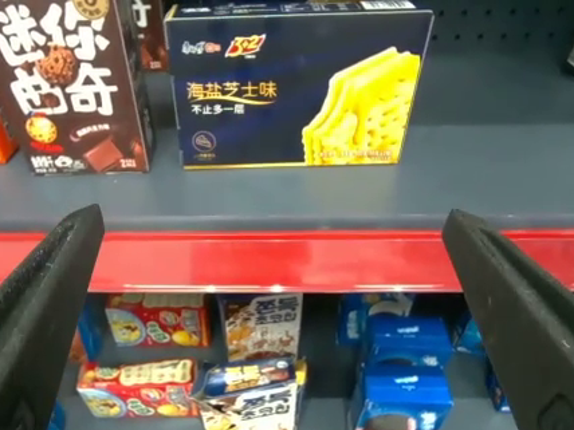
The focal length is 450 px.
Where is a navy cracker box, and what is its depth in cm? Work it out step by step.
Position in the image: (297, 71)
Opposite edges: (173, 86), (416, 81)
Size in the image = √((416 - 173)² + (86 - 81)²) = 243 px
Actual size ≈ 15.9 cm
Distance from the camera = focal length × actual size / size in the image = 450 × 15.9 / 243 = 29.4 cm
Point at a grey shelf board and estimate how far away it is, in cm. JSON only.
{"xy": [535, 153], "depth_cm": 35.0}
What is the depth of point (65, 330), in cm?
9.8
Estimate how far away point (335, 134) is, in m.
0.31
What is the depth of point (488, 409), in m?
0.60
